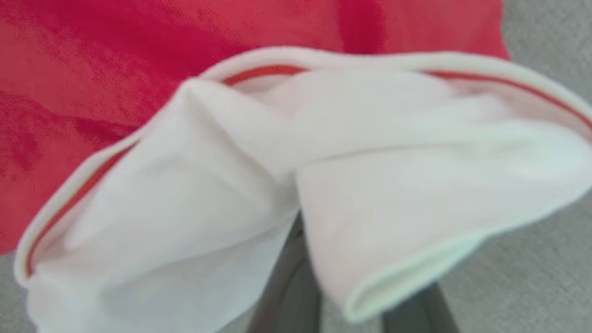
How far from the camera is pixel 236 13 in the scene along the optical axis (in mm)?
120

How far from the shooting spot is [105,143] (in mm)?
135

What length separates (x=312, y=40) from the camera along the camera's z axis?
11.9 cm

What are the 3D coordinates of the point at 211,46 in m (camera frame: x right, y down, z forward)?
(-0.026, -0.037, 0.124)

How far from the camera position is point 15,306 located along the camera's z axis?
0.143m

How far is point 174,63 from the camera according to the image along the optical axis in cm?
12.8

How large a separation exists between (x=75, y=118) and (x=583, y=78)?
17.5 centimetres

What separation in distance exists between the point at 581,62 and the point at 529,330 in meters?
0.113

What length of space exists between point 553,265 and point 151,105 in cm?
16.3

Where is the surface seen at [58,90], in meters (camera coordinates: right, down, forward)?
(-0.074, -0.024, 0.130)

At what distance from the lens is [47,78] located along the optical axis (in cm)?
12.9

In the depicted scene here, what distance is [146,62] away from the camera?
128 millimetres

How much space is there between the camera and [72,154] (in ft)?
0.449

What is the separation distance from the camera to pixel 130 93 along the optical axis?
0.129m

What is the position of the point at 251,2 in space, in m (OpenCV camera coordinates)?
(-0.013, -0.050, 0.120)

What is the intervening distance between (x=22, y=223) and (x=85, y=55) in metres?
0.061
